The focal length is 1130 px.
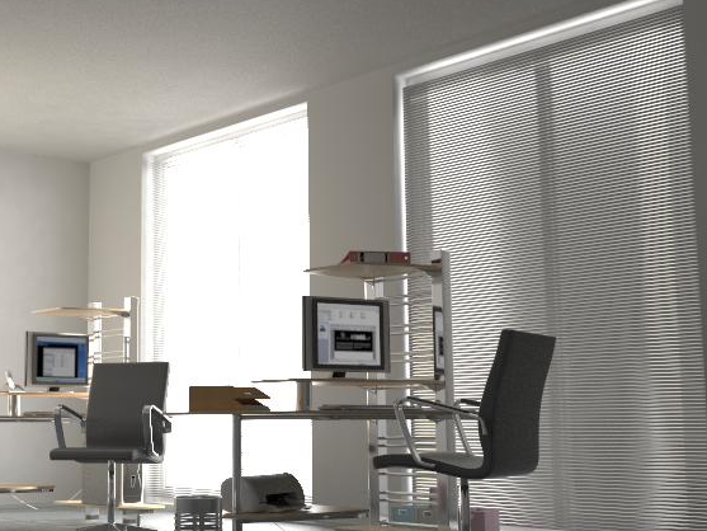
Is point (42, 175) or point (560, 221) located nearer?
point (560, 221)

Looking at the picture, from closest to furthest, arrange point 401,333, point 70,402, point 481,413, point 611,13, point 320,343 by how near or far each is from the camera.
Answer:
point 481,413, point 320,343, point 401,333, point 611,13, point 70,402

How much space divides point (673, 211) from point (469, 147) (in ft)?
4.69

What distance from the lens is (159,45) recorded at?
22.5 ft

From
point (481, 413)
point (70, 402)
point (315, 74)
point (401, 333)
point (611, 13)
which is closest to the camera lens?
point (481, 413)

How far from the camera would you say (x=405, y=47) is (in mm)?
7088

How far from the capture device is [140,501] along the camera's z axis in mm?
7387

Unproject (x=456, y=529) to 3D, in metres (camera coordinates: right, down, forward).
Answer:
(0.51, 1.32, 5.73)

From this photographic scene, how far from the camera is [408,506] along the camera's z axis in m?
6.66

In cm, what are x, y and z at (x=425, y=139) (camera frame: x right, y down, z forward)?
(45, -80, 727)

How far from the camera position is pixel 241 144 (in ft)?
27.9

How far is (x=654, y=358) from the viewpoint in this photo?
6039 millimetres

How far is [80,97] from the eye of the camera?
25.9 ft

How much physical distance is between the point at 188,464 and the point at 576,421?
348cm

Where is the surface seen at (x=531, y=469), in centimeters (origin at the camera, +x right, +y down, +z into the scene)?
(75, 87, 491)

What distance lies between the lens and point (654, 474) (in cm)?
598

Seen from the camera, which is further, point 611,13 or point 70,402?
point 70,402

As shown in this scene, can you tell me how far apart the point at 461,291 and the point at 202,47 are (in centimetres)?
219

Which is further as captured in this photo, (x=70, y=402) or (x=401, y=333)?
(x=70, y=402)

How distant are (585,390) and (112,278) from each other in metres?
4.63

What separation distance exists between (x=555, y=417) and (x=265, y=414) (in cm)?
209

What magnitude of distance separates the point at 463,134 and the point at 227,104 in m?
2.00

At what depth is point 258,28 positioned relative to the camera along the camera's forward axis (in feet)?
21.8
